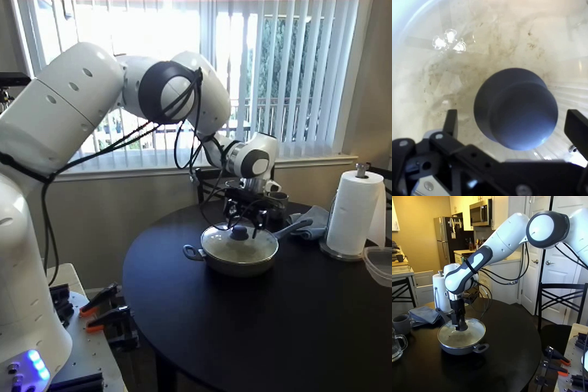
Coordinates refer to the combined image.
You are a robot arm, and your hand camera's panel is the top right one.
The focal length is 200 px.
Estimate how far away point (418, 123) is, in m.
0.254
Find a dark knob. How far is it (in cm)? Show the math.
Location: (524, 117)
Endpoints: (479, 89), (554, 128)
Span in pixels = √((554 - 479)² + (128 - 89)²) = 85 px
Actual span ≈ 6.3 cm
Distance = focal length × actual span / span in pixels = 200 × 6.3 / 85 = 14.8 cm
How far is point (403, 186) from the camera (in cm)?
8.3
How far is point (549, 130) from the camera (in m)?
0.147
